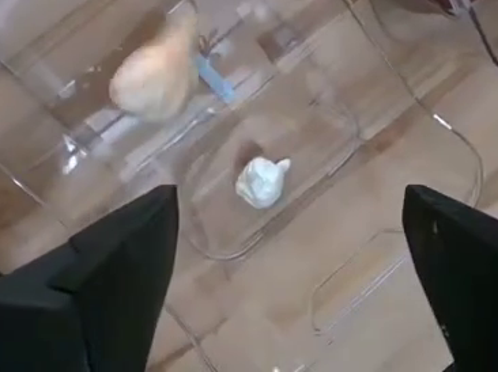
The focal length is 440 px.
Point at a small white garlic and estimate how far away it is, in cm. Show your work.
Position in the image: (257, 183)
Edges: (253, 207), (267, 159)
Span in pixels = sqrt((267 - 253)**2 + (207 - 159)**2) = 50 px
Real span ~ 3.4 cm
Depth = focal length * real span / span in pixels = 440 * 3.4 / 50 = 29.9 cm
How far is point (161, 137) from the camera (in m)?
0.285
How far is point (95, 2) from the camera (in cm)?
25.7
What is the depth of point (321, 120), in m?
0.310
